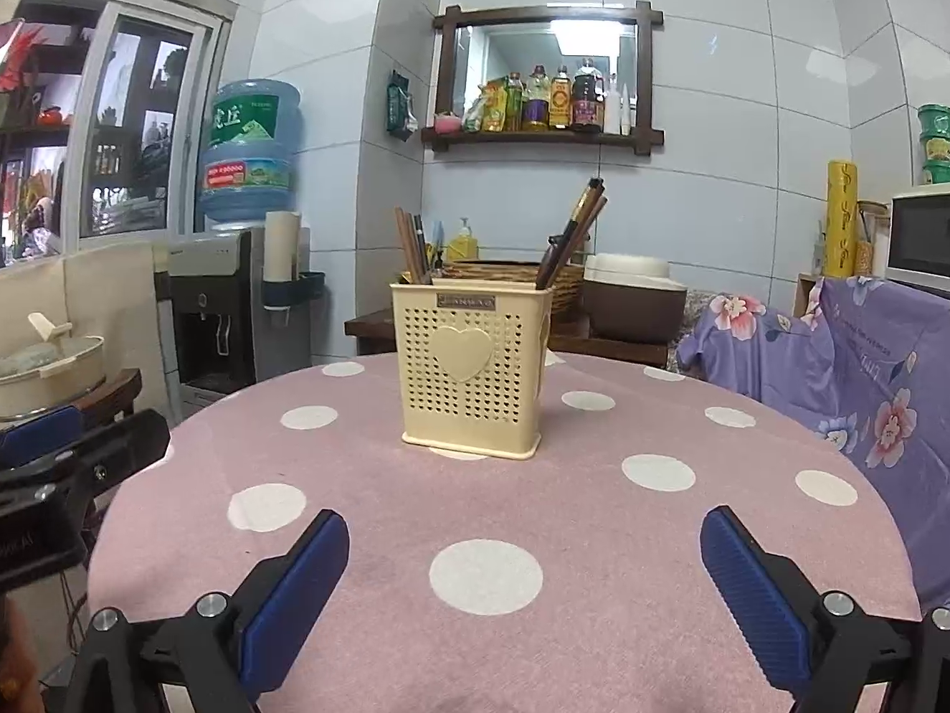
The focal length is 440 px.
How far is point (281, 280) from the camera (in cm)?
90.3
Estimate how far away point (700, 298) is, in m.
1.11
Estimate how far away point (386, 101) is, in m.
1.04
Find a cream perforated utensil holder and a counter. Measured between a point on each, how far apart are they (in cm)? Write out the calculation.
Cream perforated utensil holder: at (472, 382), depth ≈ 39.3 cm
Counter: at (596, 698), depth ≈ 17.0 cm
Offset across the image ≈ 17.1 cm
Depth offset = 39.3 - 17.0 = 22.3 cm
Straight-line distance = sqrt(offset across the image^2 + depth offset^2) = sqrt(17.1^2 + 22.3^2) = 28.1 cm
